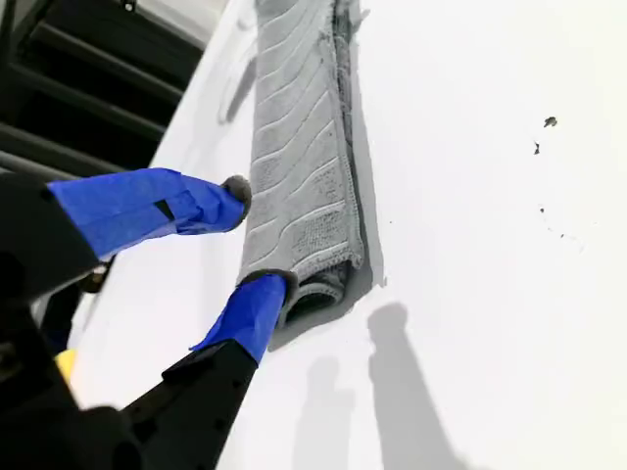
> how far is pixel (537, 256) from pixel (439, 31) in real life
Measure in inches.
The distance of pixel (439, 31) from pixel (537, 256) is about 3.9 in.
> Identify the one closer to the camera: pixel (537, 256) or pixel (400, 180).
Of pixel (537, 256) and pixel (400, 180), the camera is closer to pixel (537, 256).
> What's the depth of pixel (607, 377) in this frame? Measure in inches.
Along the camera's viewing axis, pixel (607, 377) is 3.6 in out.
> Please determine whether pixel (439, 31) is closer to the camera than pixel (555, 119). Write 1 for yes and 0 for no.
0
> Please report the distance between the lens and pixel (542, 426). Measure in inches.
The camera is separated from pixel (542, 426) by 3.9 in.
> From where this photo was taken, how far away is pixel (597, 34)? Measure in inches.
The distance between the camera and pixel (597, 34) comes out to 4.4 in.
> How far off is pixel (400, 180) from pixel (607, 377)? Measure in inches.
Measured point to point, pixel (607, 377) and pixel (400, 180) are 3.7 in apart.
